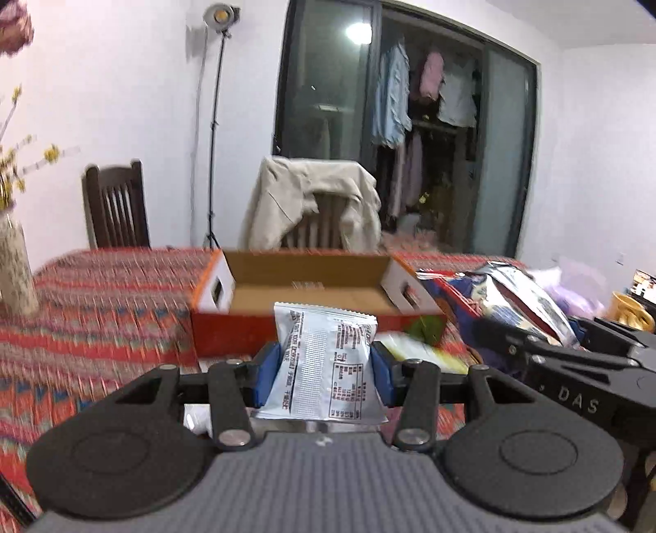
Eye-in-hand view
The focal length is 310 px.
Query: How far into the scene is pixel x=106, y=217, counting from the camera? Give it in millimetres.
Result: That's 781mm.
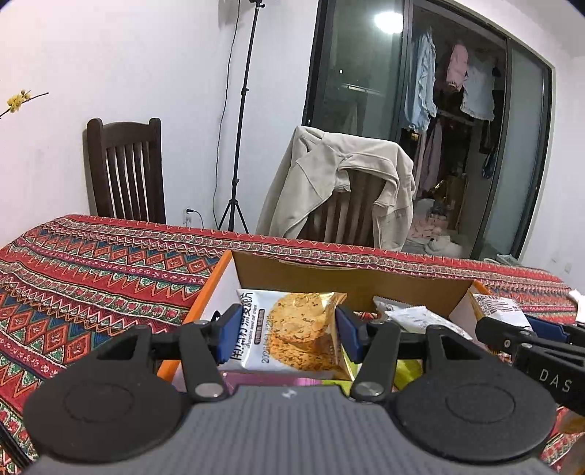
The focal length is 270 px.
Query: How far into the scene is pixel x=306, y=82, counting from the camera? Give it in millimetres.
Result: That's 1529mm.
